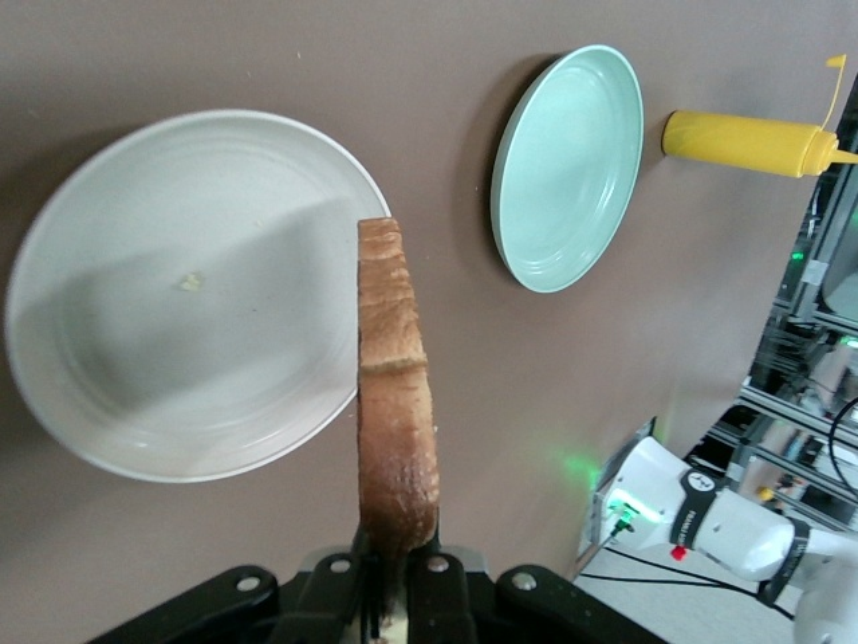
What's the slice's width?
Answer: 0.6 in
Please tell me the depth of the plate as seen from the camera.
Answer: 9.9 in
